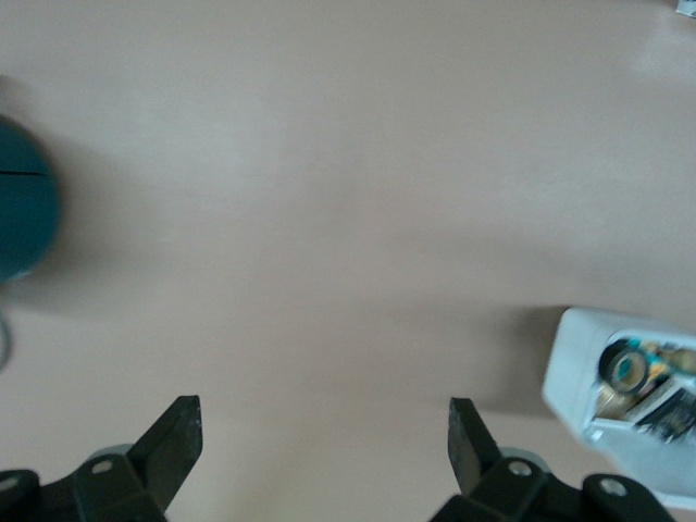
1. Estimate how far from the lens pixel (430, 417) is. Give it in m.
It's 0.612 meters away.
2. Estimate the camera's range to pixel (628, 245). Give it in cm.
It's 56.7 centimeters away.
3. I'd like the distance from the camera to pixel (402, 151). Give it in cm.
Close to 54.7 centimeters.
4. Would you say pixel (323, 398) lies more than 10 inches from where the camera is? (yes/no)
Yes.
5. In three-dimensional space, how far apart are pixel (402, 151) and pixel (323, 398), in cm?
It comes to 36.1 centimeters.
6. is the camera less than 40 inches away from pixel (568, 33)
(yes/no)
Yes.
